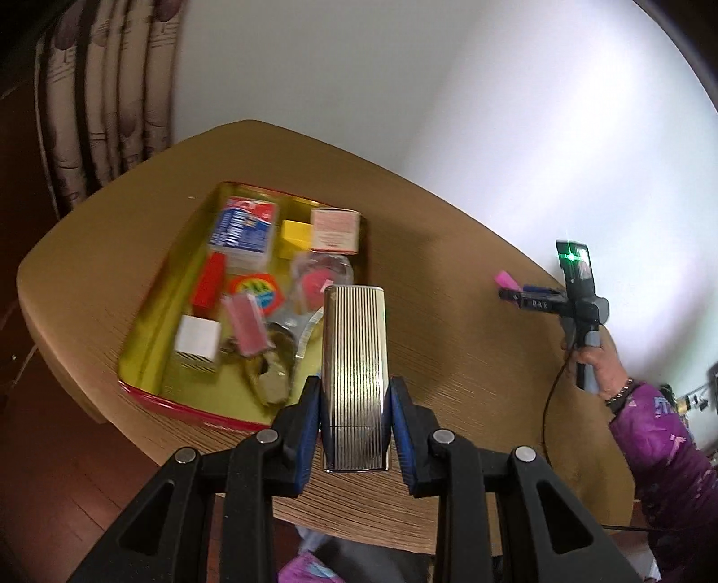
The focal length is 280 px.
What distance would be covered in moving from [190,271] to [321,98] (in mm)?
480

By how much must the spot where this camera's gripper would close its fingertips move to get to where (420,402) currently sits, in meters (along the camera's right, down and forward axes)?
(0.068, 0.064, 0.138)

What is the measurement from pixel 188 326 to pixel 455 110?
56.1 cm

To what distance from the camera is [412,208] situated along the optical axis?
478mm

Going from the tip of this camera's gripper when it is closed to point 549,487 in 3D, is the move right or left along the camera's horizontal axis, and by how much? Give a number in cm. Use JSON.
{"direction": "right", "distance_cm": 5.4}

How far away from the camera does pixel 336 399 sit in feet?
0.347

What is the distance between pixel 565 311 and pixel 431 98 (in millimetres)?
448

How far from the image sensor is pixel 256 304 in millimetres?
196

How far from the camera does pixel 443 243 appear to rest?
0.448m

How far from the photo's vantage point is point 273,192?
0.967 feet

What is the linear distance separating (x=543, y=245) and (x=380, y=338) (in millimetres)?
629

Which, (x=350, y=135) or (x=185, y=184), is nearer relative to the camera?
(x=185, y=184)

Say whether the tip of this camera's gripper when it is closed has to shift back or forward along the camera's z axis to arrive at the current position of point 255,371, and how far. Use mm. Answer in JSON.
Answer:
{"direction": "forward", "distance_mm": 75}

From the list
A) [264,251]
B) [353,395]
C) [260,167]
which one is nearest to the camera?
[353,395]

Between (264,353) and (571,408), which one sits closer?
(264,353)

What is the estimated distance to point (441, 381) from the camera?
0.292m

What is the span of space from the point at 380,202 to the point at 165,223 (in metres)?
0.342

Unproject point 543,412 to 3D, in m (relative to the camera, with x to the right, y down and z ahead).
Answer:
(0.282, 0.157, 0.321)

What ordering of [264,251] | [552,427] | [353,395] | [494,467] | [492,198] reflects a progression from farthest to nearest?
[492,198] > [552,427] > [264,251] > [353,395] > [494,467]

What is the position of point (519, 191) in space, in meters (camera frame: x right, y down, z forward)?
(0.352, -0.249, 0.478)

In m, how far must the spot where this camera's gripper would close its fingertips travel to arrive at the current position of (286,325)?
0.114

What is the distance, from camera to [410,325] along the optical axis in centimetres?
32.0

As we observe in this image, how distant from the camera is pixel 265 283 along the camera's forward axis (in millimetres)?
252

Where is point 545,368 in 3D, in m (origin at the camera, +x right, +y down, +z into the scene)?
(0.318, 0.102, 0.373)

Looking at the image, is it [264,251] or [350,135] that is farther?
[350,135]

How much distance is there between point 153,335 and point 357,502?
22.8cm

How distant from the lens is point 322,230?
0.908ft
